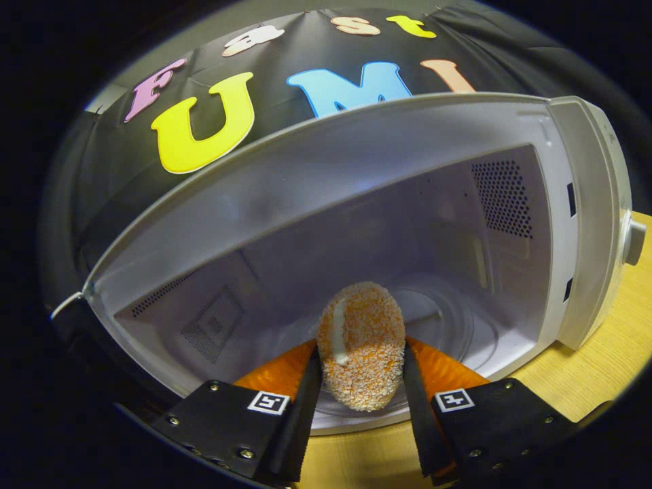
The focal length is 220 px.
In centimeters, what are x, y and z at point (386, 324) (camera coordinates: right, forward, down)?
(3.2, 10.9, 5.1)

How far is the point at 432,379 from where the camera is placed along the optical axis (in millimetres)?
70

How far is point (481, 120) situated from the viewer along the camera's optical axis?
54 millimetres

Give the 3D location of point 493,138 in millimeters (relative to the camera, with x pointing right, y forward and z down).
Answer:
(61, 55, -48)

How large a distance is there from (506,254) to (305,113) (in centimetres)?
51.9

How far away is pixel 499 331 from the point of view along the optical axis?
0.137 metres

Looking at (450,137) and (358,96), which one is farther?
(358,96)

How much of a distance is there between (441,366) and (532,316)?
10.7 centimetres

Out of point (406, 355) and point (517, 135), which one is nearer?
point (517, 135)

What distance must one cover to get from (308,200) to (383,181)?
0.077 ft

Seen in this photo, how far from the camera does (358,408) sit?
0.283ft

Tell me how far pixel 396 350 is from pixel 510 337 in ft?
0.415

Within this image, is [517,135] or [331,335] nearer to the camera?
[517,135]

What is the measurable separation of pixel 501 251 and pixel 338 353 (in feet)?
0.486

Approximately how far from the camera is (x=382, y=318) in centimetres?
11.1

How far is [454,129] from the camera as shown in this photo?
5.6 cm

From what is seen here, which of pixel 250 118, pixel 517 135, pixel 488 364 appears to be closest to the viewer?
pixel 517 135

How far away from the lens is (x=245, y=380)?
0.257 ft

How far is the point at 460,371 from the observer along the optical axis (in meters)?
0.070

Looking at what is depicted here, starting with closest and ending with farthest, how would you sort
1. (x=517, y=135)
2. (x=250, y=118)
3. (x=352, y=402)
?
(x=517, y=135)
(x=352, y=402)
(x=250, y=118)

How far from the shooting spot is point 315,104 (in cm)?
43.1

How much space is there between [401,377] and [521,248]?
12.7 cm

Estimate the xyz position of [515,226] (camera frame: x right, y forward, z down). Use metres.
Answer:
(0.129, 0.106, -0.015)
